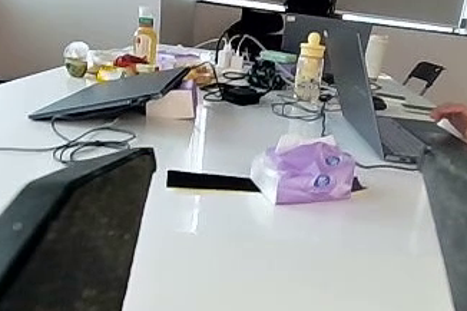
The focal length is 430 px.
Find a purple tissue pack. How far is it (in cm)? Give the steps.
Location: (308, 172)
Opposite edges: (251, 169), (354, 169)
Apparent size = 354 - 251 = 103 px
Actual size: about 14.7 cm
Depth = focal length * actual size / apparent size = 430 * 14.7 / 103 = 61.4 cm
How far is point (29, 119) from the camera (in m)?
0.764
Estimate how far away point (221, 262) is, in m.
0.431
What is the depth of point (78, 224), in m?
0.072
